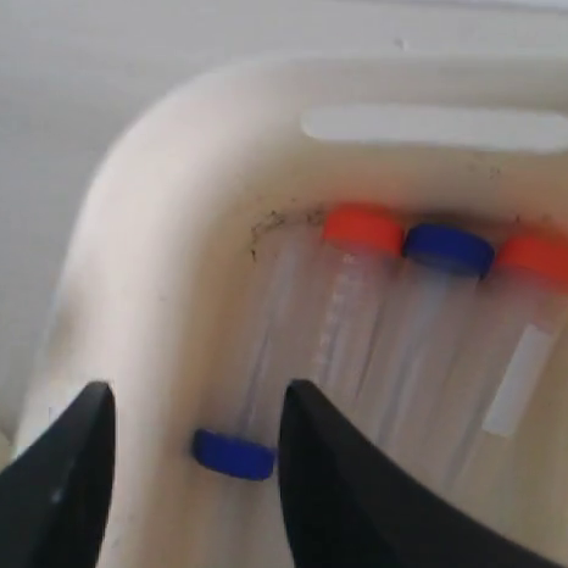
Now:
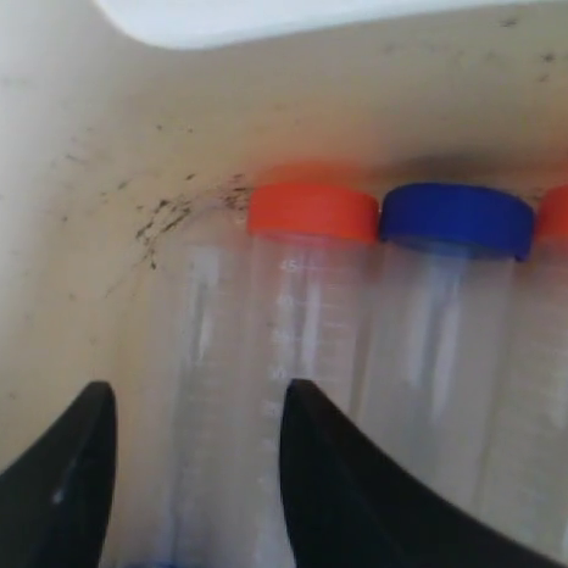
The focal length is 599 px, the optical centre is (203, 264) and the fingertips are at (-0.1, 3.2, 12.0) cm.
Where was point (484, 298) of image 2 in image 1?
[458, 299]
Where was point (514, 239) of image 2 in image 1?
[481, 266]
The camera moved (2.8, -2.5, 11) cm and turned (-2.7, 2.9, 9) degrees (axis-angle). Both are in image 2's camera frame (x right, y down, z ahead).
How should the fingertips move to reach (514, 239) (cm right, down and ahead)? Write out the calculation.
Match in image 1: (481, 266)
Lens distortion: small
With the camera's turn undone = (481, 266) rotated by (2.7, -2.9, -9) degrees = (441, 198)
Parallax in x = 441 − 514 = -73 px
Pixels from centre = 441 − 203 = 238 px
Depth = (focal length × move right − pixels from centre × move ahead) ÷ parallax = (599 × 2.8 − 238 × 11) ÷ (-73) = (1677.2 − 2618) ÷ (-73) = -940.8 ÷ (-73) = 12.9 cm
Right of the camera = (x − centre x) × depth ÷ focal length = (514 − 203) × 12.9 ÷ 599 = 6.7 cm
Down from the camera = (y − centre y) × depth ÷ focal length = (239 − 264) × 12.9 ÷ 599 = -0.5 cm
From the fingertips = (right, down, depth) − fingertips = (6.7, -0.5, 12.9) − (-0.1, 3.2, 12.0) = (6.8, -3.7, 0.9) cm
Between the fingers? no
